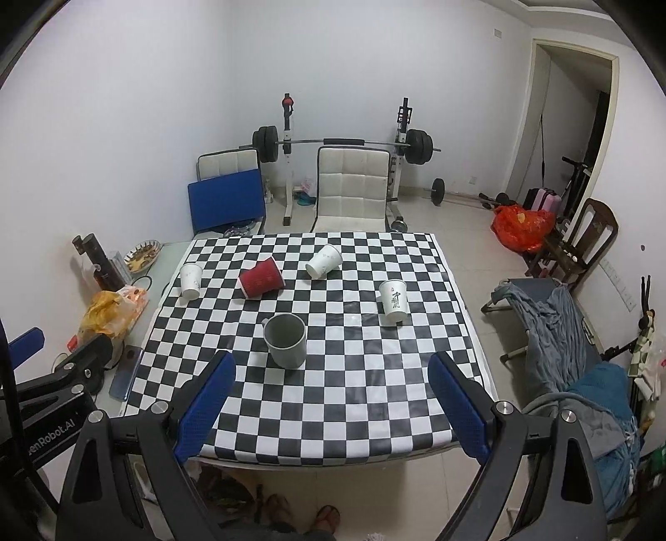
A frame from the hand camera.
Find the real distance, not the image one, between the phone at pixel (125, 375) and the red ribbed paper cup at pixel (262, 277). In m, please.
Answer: 0.466
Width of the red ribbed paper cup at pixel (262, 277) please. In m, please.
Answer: 0.108
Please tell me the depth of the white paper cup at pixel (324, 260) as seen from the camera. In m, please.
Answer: 0.694
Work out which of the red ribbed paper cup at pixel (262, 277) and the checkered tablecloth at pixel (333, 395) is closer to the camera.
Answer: checkered tablecloth
